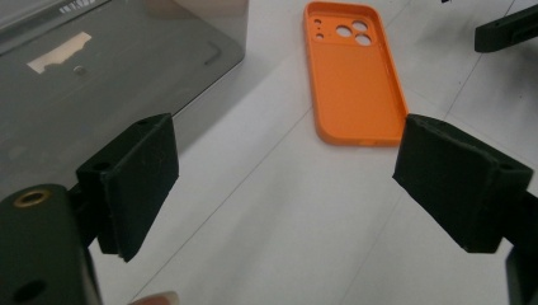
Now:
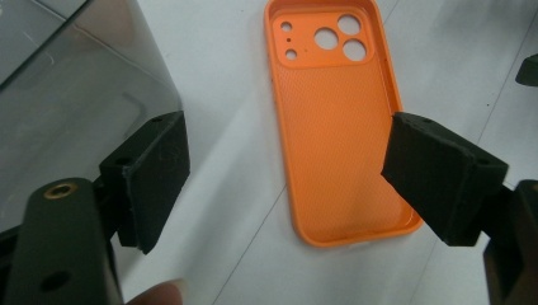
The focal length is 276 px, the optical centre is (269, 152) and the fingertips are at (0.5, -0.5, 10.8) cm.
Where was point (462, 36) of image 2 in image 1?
[440, 44]
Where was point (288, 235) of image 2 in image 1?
[312, 135]
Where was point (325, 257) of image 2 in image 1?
[339, 153]
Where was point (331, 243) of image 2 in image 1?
[344, 143]
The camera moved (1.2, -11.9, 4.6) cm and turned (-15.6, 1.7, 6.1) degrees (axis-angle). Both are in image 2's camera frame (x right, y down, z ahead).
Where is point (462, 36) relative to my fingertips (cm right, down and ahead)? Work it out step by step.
Match in image 1: (440, 44)
Lens distortion: small
Corrected for the turn = (440, 44) rotated by (15.6, -1.7, -6.1) degrees = (439, -74)
Disparity in y = -74 - 36 = -110 px
Pixels from centre = -74 - 152 = -226 px
Depth = (focal length · move down - pixels from centre · move ahead) / disparity = (276 · (-11.9) - (-226) · 4.6) / (-110) = (-3284.4 - (-1039.6)) / (-110) = -2244.8 / (-110) = 20.4 cm
Right of the camera ≈ 14.4 cm
Down from the camera ≈ -8.7 cm
Offset = (right, down, depth) - fingertips = (14.4, -8.7, 20.4) - (0.5, -0.5, 10.8) = (13.9, -8.2, 9.6) cm
Would the fingertips close on that exact spot? no
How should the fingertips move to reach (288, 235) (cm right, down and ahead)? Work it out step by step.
Match in image 1: (312, 135)
Lens distortion: small
Corrected for the turn = (312, 135) rotated by (15.6, -1.7, -6.1) degrees = (300, 52)
Disparity in y = 52 - 235 = -183 px
Pixels from centre = 52 - 152 = -100 px
Depth = (focal length · move down - pixels from centre · move ahead) / disparity = (276 · (-11.9) - (-100) · 4.6) / (-183) = (-3284.4 - (-460)) / (-183) = -2824.4 / (-183) = 15.4 cm
Right of the camera = (x - centre x) · depth / focal length = (288 - 269) · 15.4 / 276 = 1.1 cm
Down from the camera = (y - centre y) · depth / focal length = (235 - 152) · 15.4 / 276 = 4.6 cm
Offset = (right, down, depth) - fingertips = (1.1, 4.6, 15.4) - (0.5, -0.5, 10.8) = (0.6, 5.1, 4.6) cm
Would the fingertips close on that exact spot? no
